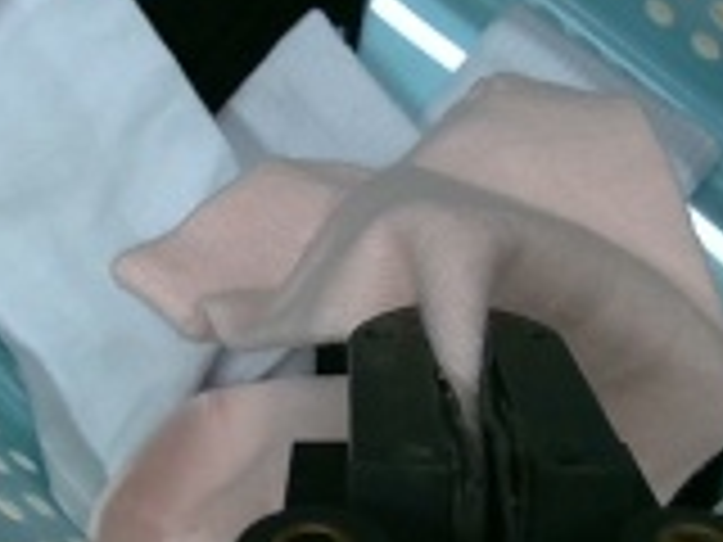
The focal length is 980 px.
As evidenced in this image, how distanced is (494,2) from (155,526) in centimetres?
17.0

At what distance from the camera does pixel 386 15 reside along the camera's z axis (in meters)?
0.283

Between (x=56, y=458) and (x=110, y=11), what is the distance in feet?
0.407

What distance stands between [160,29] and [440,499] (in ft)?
0.727

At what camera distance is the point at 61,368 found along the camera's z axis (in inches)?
9.61

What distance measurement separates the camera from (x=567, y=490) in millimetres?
76

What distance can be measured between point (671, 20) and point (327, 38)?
8.8 cm

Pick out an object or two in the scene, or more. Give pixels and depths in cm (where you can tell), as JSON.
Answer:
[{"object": "pink sock", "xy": [467, 268]}, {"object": "white sock", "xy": [15, 128], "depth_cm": 27.3}]

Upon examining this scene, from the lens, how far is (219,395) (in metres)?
0.230

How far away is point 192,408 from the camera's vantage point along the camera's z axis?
0.739ft

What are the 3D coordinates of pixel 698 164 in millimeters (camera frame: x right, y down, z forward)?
(89, -28, 261)

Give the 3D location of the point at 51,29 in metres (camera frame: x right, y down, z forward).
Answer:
(-0.087, -0.068, 0.281)

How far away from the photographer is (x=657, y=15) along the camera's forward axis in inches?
10.11

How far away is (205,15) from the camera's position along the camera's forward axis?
0.273 meters

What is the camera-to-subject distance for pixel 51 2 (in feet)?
0.931
